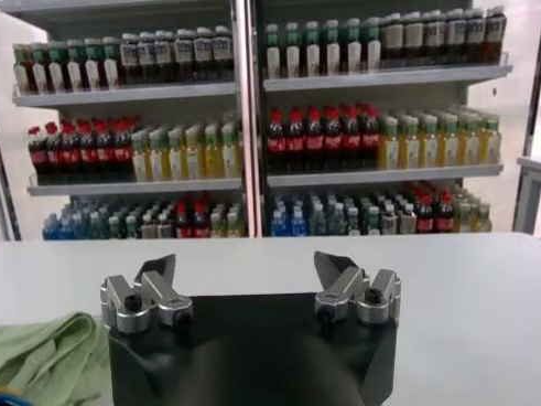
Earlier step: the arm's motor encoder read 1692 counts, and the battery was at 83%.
Are the camera and the spot at 469,54 separated by more than 230 cm? Return a boolean.
False
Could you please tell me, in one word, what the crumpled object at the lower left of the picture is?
Cloth
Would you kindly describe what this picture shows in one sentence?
A black and silver gripper is held over a white surface, with shelves full of colourful drink bottles in the background.
distance camera the spot at 419,212
No need to be exact.
Maybe 142 cm.
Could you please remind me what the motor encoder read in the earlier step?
The motor encoder read 1692 counts.
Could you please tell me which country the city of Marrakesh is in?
Morocco
From the camera's point of view, which is nearer: the point at pixel 9,359 or the spot at 258,104?
The point at pixel 9,359 is nearer the lens.
